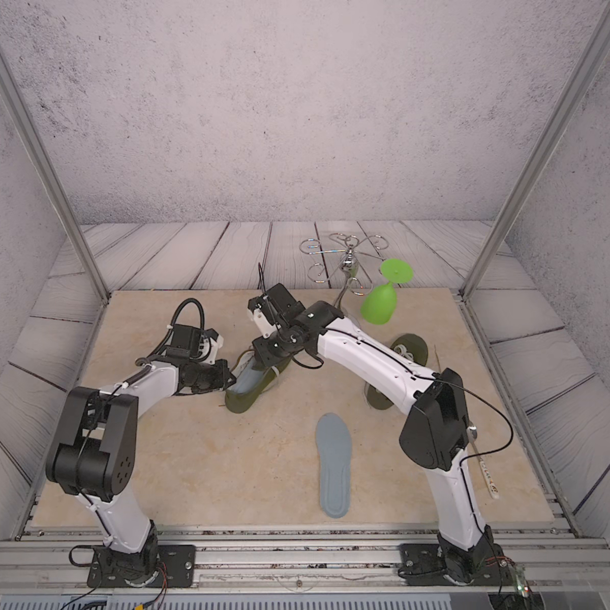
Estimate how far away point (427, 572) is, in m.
0.730
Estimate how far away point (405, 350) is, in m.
0.991
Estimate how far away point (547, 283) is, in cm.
93.0
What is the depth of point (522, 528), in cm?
81.2
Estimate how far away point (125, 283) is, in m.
1.253
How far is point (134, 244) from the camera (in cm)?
113.7
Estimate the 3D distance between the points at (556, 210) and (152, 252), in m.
1.054
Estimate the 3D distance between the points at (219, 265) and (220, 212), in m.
0.185
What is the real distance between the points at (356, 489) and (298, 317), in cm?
44.7
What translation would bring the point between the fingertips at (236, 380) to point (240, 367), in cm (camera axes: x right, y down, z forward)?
0.7, -3.2, 2.0
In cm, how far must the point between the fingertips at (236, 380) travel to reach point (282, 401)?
13.3
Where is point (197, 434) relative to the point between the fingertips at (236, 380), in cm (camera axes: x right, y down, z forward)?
-9.2, 12.7, -2.1
